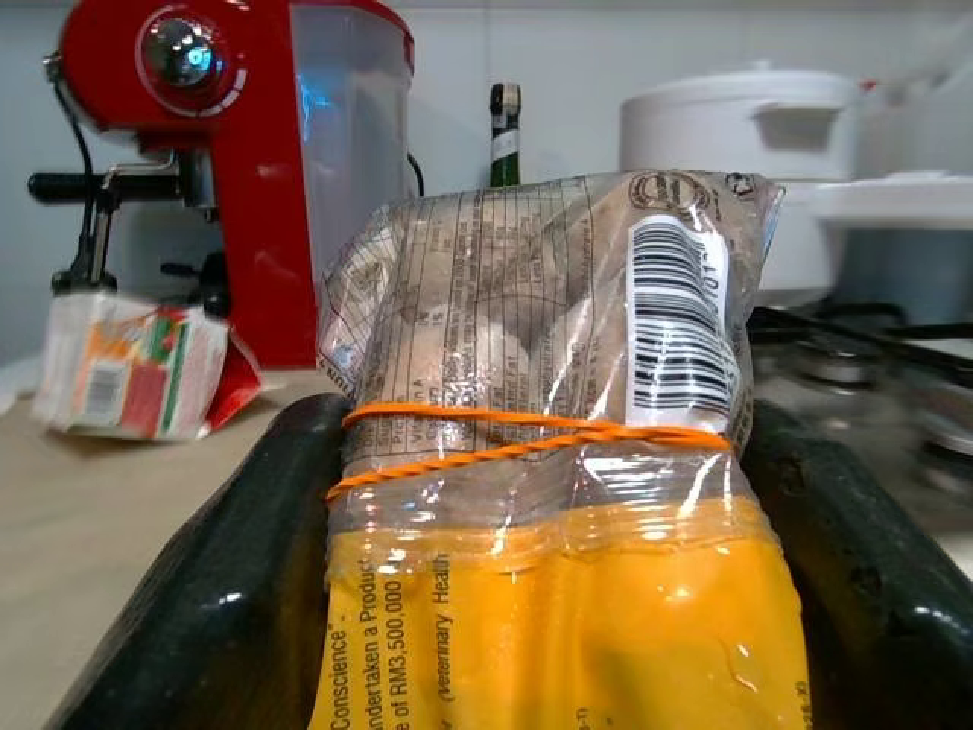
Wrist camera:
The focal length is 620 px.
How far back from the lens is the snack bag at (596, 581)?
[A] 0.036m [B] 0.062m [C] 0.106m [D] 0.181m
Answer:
B
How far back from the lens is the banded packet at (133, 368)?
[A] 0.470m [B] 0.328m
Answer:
B
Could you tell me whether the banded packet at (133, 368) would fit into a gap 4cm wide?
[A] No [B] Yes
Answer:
A
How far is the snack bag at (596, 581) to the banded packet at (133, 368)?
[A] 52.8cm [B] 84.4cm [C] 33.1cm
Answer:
C
